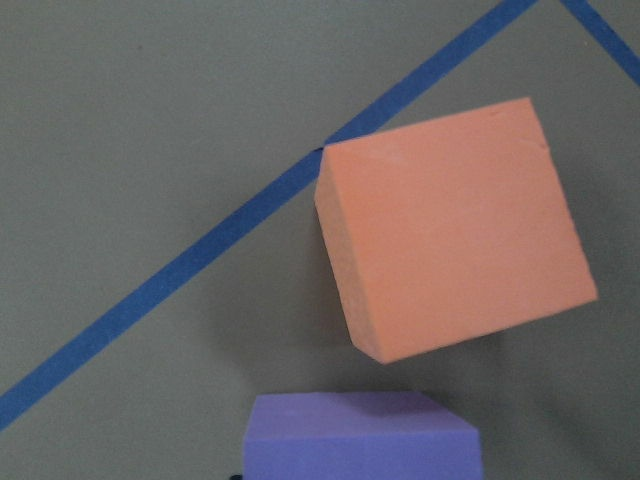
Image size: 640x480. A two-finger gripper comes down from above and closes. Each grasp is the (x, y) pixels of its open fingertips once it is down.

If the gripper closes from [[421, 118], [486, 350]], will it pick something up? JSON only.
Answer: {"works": true}

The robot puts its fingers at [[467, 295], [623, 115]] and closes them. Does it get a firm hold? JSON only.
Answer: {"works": false, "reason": "finger_hits_object"}

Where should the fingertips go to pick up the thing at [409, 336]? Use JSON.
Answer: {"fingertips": [[423, 120], [428, 364]]}

